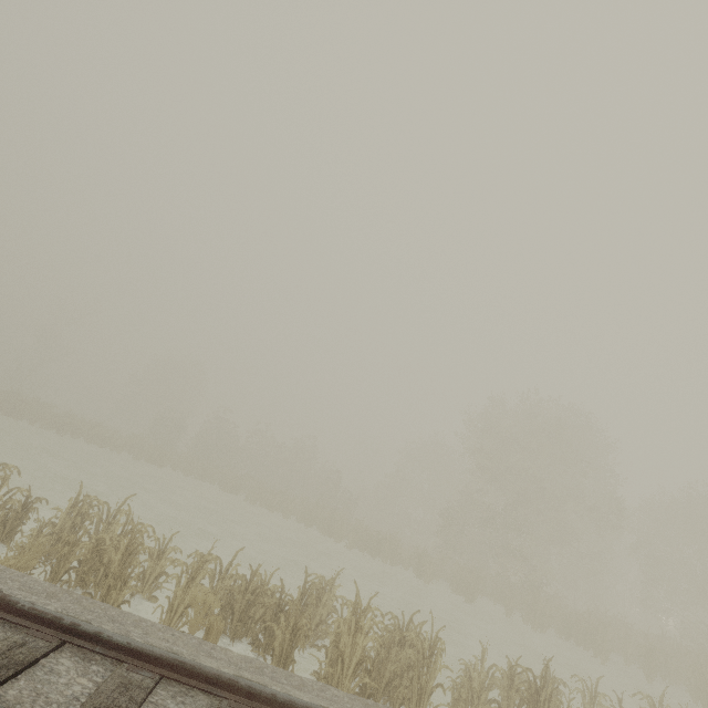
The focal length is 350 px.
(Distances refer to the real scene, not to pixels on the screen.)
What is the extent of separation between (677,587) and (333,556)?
24.7 meters

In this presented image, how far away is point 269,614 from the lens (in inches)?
276

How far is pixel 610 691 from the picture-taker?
13516 mm

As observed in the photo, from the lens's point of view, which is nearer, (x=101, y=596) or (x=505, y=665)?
(x=101, y=596)

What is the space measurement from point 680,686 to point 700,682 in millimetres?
5390

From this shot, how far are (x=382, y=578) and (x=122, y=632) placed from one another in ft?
58.2

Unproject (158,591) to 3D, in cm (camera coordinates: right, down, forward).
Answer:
(-503, 612, 912)

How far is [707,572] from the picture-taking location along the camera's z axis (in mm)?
25625

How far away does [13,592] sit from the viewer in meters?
4.82

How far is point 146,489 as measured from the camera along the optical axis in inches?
858

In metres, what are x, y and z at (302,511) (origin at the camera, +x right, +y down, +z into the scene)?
(-3.86, 11.83, 26.56)

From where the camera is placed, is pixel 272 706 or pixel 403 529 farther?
pixel 403 529

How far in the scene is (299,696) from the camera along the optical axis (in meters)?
4.79

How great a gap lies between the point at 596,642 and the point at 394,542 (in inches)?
426

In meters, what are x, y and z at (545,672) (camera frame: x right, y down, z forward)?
(3.65, 6.05, 6.73)

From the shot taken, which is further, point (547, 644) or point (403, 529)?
point (403, 529)

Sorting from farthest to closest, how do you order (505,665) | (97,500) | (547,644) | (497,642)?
(547,644)
(497,642)
(505,665)
(97,500)

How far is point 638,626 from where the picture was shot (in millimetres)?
34875

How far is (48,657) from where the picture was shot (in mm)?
3898

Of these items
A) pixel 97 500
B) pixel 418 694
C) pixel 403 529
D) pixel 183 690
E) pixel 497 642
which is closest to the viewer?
pixel 183 690
